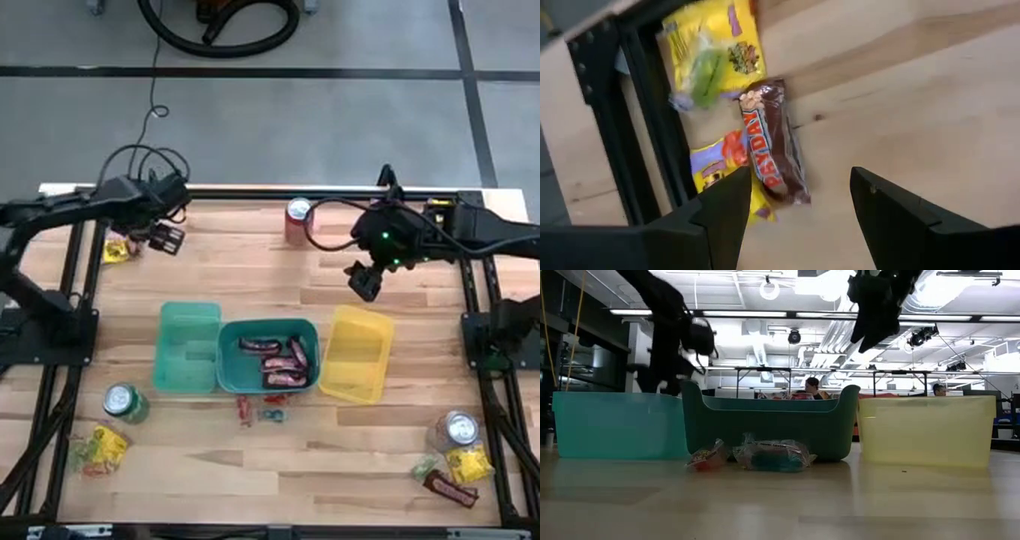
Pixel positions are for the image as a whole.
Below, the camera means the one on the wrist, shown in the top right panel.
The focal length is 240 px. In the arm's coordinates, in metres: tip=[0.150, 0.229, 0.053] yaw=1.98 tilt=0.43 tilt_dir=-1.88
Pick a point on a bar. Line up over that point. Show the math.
Bar: at (773, 142)
Spot straight below the gripper: (826, 158)
Error right in the image ~ -0.032 m
Error up in the image ~ 0.011 m
Image right, in the arm's axes = (cos(yaw), sin(yaw)) = (cos(1.98), sin(1.98)) = (-0.398, 0.917)
Image up, in the arm's axes = (-sin(yaw), cos(yaw)) = (-0.917, -0.398)
Move = error right * image right + error up * image up = -0.032 * (-0.398, 0.917) + 0.011 * (-0.917, -0.398) = (0.003, -0.034) m
New position = tip + move = (0.150, 0.229) + (0.003, -0.034) = (0.153, 0.195) m
Distance to move = sqrt(0.003**2 + (-0.034)**2) = 0.034 m
Lined up before moving (within 0.02 m)? 0.034 >= 0.02, so no
